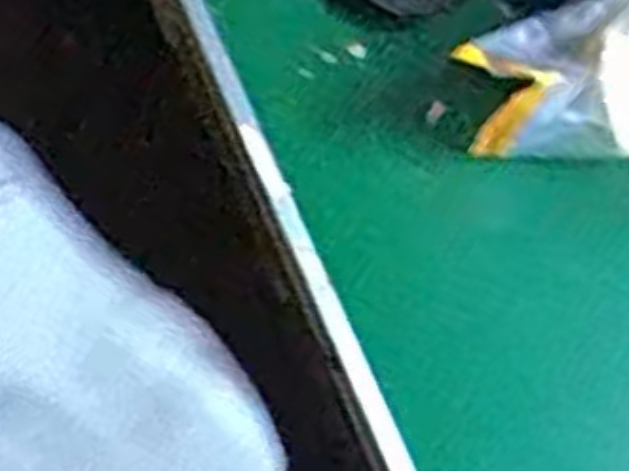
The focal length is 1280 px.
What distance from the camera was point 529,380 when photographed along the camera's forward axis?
547 mm

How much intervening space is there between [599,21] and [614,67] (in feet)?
0.067

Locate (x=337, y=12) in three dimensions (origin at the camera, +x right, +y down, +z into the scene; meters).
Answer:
(0.010, -0.106, 0.620)

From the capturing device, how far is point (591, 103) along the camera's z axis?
55.7 cm

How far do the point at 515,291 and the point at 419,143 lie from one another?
82 mm

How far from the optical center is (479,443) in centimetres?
53.1

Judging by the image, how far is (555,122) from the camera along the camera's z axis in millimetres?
566

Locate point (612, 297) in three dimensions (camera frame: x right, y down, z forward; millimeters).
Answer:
(126, 27, 568)

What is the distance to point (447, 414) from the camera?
0.535 meters

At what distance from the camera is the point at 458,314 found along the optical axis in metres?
0.562

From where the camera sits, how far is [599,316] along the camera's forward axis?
56.3 cm

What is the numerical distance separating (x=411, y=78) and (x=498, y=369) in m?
0.143

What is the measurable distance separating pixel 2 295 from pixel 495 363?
38.2cm

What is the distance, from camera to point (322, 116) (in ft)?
1.983

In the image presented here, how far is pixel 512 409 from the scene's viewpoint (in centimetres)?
54.1

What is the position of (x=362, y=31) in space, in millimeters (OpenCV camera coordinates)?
(21, -96, 616)
